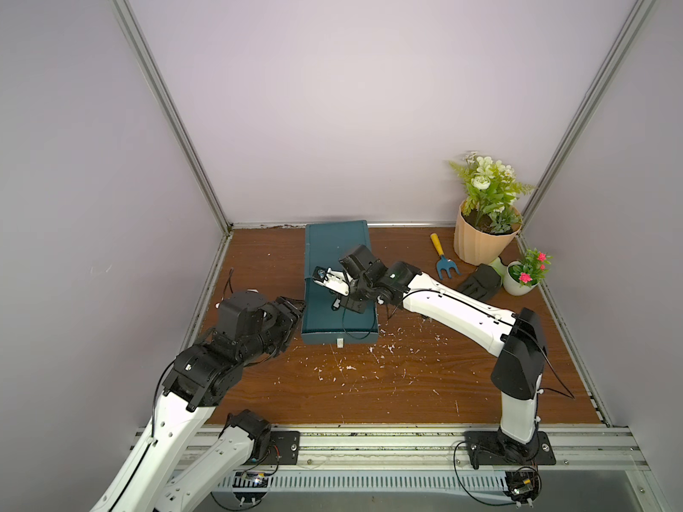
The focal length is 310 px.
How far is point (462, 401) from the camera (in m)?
0.818
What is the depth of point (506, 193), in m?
0.916
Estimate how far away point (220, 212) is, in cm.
119.4
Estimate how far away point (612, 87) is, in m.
0.826
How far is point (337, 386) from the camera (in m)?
0.850
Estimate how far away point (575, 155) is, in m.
0.970
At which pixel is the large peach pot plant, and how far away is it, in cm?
(488, 216), 103.1 cm
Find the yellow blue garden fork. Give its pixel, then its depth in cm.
(443, 263), 110.6 cm
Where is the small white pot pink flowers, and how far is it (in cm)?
(521, 277), 93.0 cm
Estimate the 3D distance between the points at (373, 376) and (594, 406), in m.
0.590
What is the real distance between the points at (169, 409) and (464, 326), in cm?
45.3
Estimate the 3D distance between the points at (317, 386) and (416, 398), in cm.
27.0
